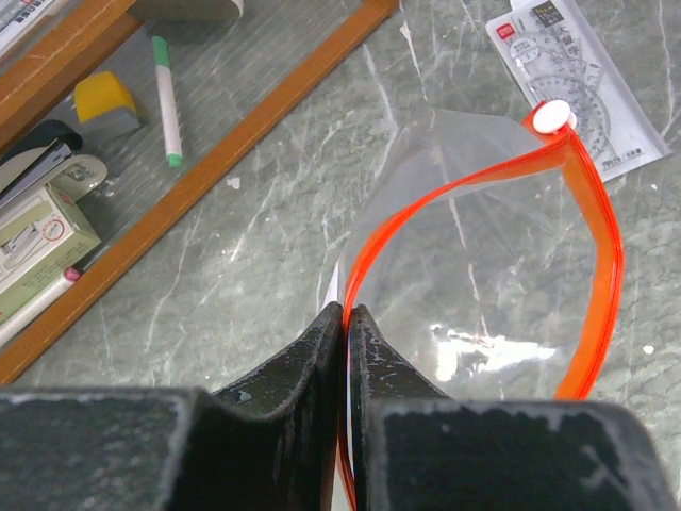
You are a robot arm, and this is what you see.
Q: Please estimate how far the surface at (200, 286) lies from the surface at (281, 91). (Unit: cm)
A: About 18.1 cm.
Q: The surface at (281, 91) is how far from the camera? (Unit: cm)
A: Looks like 39.6 cm.
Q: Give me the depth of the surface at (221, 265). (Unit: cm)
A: Looks like 39.8 cm.
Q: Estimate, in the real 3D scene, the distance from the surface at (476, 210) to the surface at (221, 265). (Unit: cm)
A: About 21.9 cm.
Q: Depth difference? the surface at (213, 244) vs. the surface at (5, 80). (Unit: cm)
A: Roughly 13.3 cm.
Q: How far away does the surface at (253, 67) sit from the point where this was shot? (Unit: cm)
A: About 42.7 cm.
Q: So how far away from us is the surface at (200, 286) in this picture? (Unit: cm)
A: The camera is 39.7 cm from the surface at (200, 286).
